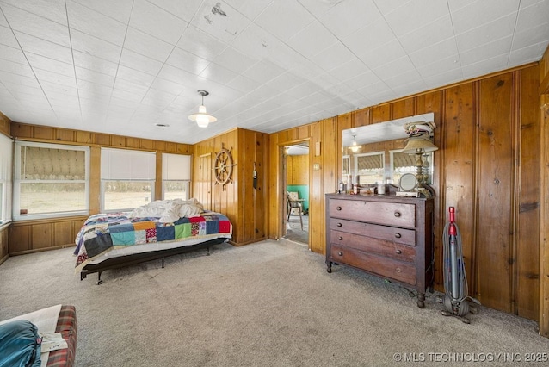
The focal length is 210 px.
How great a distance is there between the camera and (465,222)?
7.95 feet

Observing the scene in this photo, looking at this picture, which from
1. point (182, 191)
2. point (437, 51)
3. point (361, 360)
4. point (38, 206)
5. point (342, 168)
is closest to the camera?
point (361, 360)

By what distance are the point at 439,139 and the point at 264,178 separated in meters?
3.34

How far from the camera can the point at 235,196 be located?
464 centimetres

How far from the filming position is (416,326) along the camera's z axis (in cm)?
195

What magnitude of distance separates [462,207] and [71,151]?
23.3 feet

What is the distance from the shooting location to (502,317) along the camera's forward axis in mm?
2089

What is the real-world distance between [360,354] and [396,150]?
2.44 meters

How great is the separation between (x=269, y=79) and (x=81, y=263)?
3.27 m

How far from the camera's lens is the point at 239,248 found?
14.2ft

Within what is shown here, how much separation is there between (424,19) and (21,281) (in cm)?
533

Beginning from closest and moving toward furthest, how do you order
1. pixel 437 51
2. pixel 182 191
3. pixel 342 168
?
pixel 437 51 < pixel 342 168 < pixel 182 191

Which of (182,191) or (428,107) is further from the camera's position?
(182,191)

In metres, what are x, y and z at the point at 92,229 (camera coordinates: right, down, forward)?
(-2.54, 0.64, 2.95)

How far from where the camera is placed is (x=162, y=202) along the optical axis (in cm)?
448

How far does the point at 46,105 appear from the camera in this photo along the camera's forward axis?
10.7 ft

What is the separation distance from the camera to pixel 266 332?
1859 mm

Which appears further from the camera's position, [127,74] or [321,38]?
[127,74]

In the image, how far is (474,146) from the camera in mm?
2389

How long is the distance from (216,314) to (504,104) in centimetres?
368

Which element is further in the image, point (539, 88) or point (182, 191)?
point (182, 191)

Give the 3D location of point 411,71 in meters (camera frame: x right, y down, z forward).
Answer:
(1.47, -1.20, 2.28)

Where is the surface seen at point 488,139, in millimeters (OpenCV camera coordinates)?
(2330, -482, 2307)
